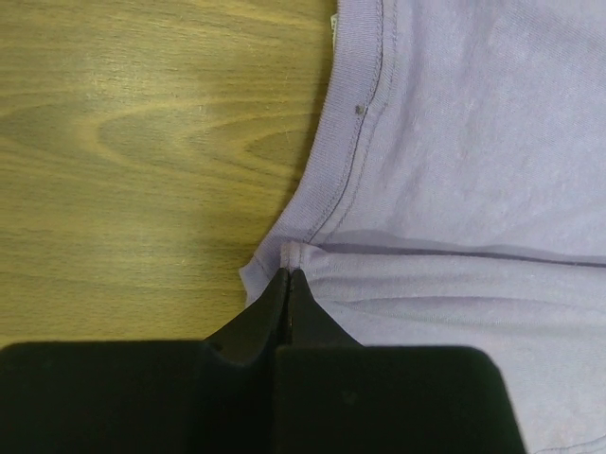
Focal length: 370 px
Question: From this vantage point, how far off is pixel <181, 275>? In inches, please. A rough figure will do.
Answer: About 6 inches.

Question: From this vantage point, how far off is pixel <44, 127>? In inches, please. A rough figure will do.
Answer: About 5 inches.

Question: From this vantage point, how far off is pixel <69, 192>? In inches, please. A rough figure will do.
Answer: About 6 inches.

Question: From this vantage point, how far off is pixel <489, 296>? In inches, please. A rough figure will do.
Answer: About 7 inches.

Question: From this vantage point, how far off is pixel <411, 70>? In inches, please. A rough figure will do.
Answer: About 6 inches.

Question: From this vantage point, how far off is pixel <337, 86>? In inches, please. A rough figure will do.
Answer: About 6 inches.

